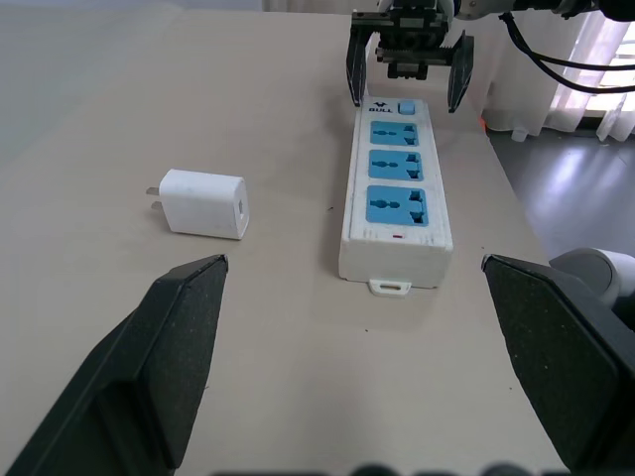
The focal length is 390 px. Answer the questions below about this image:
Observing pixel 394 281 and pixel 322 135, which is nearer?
pixel 394 281

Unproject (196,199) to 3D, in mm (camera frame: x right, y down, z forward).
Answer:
(-70, -23, 224)

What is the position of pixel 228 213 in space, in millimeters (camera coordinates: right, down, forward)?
(-52, -15, 227)

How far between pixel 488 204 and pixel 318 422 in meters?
0.189

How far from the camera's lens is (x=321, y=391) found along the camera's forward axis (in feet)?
0.557

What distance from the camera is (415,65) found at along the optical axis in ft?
0.996

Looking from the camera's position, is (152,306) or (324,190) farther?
(324,190)

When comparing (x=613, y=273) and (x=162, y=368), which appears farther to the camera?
(x=613, y=273)

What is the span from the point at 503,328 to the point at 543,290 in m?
0.022

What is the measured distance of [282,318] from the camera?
0.651ft

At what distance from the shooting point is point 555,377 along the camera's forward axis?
7.4cm

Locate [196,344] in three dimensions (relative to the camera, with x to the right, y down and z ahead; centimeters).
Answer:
(-2.5, 2.2, 8.1)

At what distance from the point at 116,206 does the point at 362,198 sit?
0.165 metres

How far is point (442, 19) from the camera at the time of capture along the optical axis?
0.902 ft

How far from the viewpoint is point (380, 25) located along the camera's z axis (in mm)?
285

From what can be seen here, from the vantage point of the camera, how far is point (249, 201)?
0.266 meters

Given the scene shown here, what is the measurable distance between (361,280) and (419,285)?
31 millimetres

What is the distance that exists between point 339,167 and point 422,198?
9.6cm

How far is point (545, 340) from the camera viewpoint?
0.076 meters

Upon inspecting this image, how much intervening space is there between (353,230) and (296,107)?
0.212m

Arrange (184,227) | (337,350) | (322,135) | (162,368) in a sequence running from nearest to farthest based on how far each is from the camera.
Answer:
1. (162,368)
2. (337,350)
3. (184,227)
4. (322,135)

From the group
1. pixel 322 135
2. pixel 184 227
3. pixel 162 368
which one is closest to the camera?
pixel 162 368

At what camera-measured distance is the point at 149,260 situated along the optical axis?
22.6cm
